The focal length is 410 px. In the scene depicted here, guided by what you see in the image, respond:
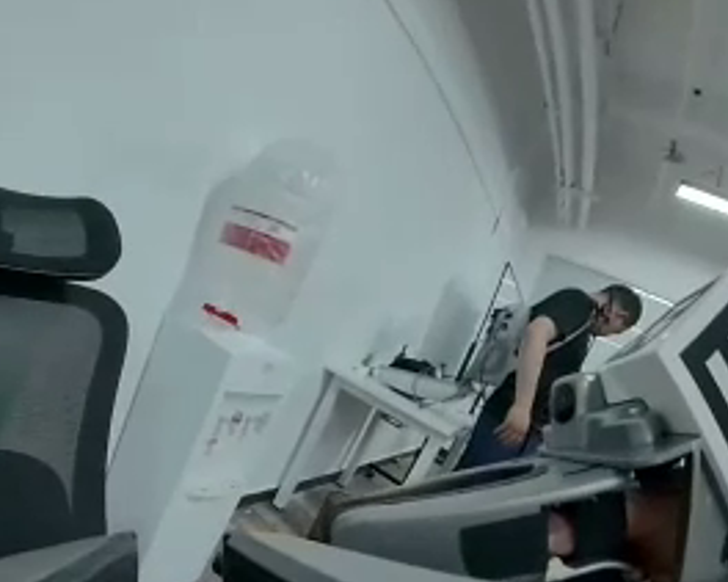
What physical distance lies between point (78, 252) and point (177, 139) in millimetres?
536

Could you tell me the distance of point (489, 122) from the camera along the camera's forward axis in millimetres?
2810

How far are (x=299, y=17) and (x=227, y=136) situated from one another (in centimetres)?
45.7

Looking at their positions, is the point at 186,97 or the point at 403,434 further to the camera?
the point at 403,434

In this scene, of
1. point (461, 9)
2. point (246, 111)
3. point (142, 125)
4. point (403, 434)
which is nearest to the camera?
point (142, 125)

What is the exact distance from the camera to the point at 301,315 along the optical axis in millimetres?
1612

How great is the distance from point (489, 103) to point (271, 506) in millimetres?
2674

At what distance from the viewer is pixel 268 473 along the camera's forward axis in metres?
1.822

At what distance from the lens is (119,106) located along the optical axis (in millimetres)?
755

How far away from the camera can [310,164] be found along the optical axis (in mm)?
1045

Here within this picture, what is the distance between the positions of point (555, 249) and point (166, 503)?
4.775 meters

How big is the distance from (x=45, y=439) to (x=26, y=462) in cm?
4.5

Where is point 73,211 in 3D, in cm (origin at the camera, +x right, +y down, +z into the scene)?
(-40.6, -13.1, 50.0)

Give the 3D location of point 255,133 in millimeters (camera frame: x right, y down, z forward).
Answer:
(-277, -447, 1130)

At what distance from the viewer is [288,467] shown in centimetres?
197.4

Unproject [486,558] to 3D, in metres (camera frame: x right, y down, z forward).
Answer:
(0.044, 0.080, 0.125)

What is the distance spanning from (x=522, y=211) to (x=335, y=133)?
3.300 meters

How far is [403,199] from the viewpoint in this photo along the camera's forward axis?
2058 mm

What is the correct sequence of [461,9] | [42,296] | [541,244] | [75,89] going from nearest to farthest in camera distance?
[42,296] → [75,89] → [461,9] → [541,244]

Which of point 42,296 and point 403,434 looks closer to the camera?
point 42,296

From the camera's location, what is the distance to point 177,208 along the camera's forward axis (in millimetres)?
966

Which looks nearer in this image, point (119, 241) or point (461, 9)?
point (119, 241)

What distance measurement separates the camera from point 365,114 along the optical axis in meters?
1.590
